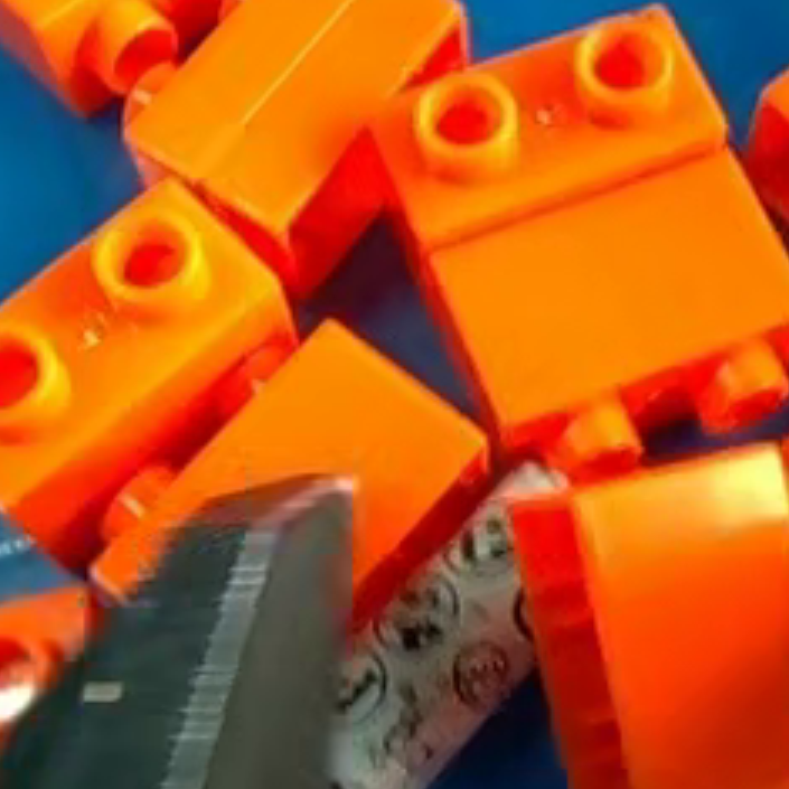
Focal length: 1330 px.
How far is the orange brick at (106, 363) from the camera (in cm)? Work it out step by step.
Real span ≈ 1.9 cm
Edge pixels: (28, 285), (192, 449)
Apparent span = √((192 - 28)² + (449 - 285)²) = 232 px
Distance from the camera = focal length · real span / apparent span = 1330 · 1.9 / 232 = 10.9 cm
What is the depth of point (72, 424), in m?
0.108
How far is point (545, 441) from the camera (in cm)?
11.7
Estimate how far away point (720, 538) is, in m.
0.102
